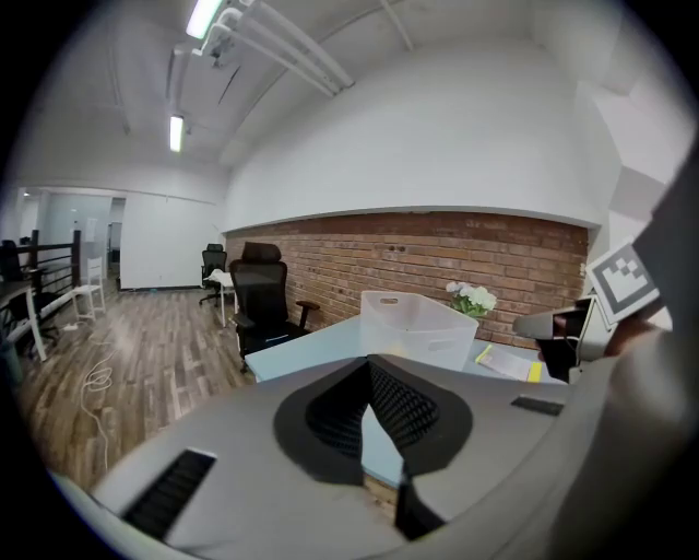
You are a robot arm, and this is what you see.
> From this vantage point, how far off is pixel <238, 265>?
111 cm
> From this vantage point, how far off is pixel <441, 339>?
32 cm
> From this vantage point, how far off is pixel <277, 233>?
182 cm
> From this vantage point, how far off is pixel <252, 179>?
213 cm
